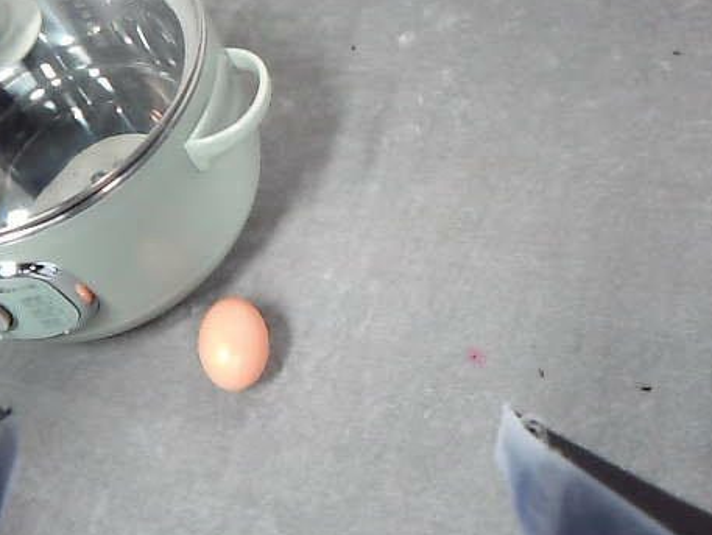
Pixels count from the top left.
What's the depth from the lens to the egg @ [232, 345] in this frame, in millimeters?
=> 408
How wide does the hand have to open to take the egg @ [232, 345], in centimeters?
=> 4.4
